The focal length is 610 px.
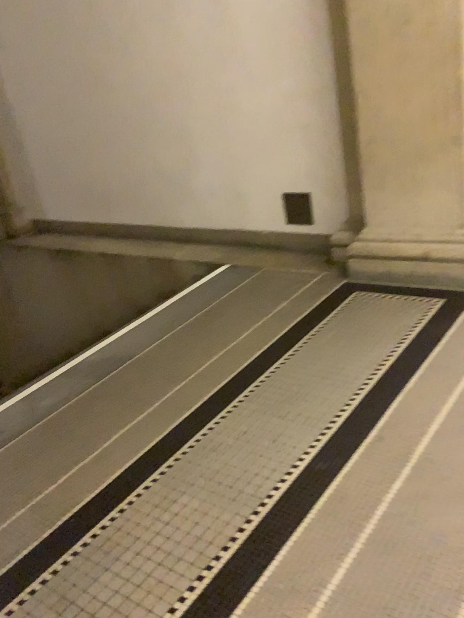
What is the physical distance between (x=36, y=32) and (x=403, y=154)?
3127 mm

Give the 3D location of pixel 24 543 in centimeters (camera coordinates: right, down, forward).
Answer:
(-66, 75, 195)

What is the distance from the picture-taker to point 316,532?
1.76 m

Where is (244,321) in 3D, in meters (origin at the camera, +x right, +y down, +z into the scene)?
(0.07, 0.07, 3.18)

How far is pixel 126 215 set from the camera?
4957mm

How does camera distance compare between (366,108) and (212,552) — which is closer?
(212,552)

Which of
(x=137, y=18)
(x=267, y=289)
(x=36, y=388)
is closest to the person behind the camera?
(x=36, y=388)

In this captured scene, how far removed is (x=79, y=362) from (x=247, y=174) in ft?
5.66

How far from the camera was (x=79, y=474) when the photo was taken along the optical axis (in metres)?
2.24

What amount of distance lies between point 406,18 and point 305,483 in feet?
6.94

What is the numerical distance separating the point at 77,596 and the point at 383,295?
209cm

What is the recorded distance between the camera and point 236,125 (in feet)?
12.9

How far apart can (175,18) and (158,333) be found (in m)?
2.04

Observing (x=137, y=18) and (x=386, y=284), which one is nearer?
(x=386, y=284)

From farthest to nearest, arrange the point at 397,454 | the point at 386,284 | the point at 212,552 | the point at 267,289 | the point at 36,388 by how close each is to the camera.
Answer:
the point at 267,289, the point at 386,284, the point at 36,388, the point at 397,454, the point at 212,552

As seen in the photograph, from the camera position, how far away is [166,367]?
2891 millimetres

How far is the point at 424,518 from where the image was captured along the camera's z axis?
173 centimetres

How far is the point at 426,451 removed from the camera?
1992 mm

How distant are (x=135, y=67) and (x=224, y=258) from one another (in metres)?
1.45

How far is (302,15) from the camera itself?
334 cm

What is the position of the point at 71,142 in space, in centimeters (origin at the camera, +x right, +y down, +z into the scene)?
(-130, -134, 499)

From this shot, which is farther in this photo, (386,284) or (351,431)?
(386,284)

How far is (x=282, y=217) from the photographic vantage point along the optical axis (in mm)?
4012
